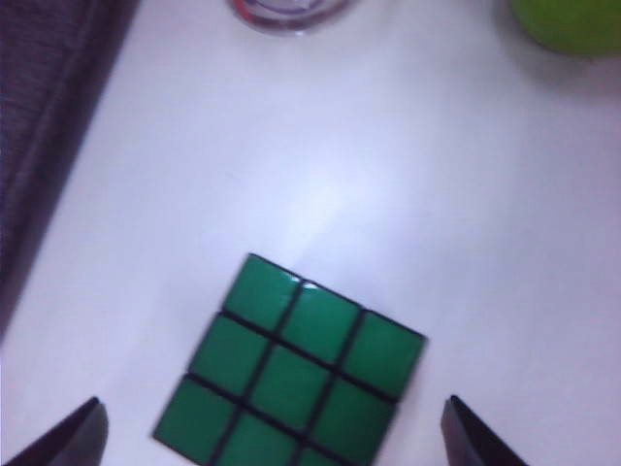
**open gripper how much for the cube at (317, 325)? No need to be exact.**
17 mm

